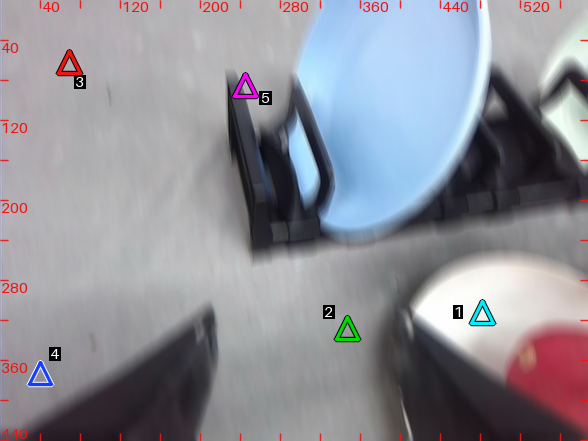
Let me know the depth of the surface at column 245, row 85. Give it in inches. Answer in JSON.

{"result_in": 17.7}

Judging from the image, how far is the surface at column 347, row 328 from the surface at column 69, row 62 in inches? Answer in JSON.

{"result_in": 15.3}

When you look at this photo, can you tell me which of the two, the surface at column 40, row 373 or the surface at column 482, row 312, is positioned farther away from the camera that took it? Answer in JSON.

{"result": "surface at column 482, row 312"}

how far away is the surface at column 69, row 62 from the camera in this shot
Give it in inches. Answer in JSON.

{"result_in": 17.2}

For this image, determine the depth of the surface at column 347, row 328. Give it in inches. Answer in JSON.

{"result_in": 12.0}

